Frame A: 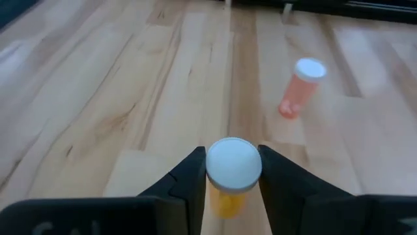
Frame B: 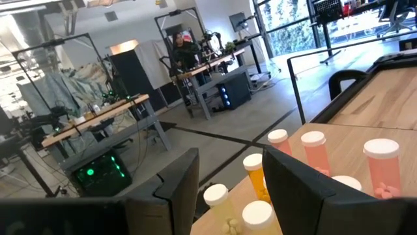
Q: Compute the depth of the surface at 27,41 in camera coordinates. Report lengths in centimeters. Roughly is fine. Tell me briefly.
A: Roughly 287 centimetres from the viewpoint.
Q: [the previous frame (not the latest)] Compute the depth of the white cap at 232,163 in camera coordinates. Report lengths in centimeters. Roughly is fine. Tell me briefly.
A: Roughly 10 centimetres.
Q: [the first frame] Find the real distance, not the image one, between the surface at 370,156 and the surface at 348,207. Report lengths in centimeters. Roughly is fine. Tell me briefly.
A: Just about 21 centimetres.
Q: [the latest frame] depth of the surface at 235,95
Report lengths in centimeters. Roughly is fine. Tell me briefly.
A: Roughly 342 centimetres.
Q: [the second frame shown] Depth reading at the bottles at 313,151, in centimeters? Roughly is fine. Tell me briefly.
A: 25 centimetres.
